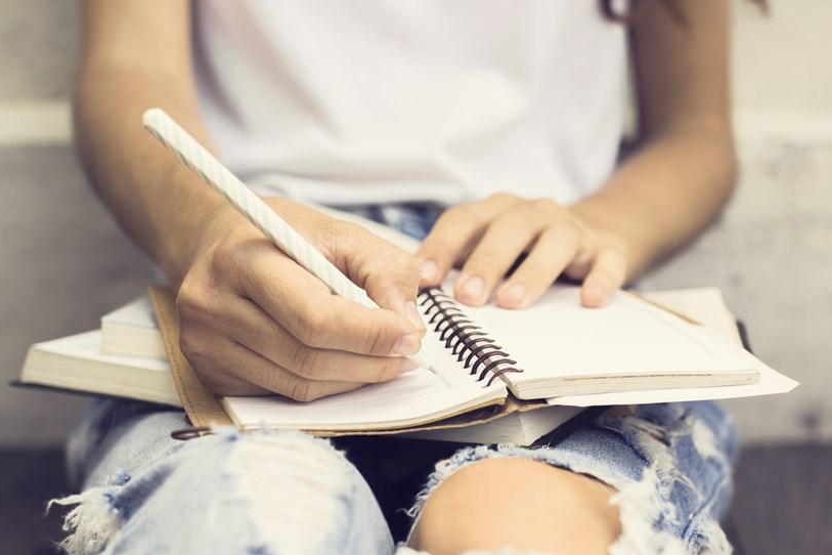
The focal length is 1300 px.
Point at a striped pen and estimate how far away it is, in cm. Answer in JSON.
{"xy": [256, 212], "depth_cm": 55.0}
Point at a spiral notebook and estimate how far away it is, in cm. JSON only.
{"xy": [519, 363], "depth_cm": 58.6}
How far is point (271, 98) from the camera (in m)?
0.80
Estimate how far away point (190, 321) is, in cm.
58.1
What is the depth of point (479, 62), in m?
0.81
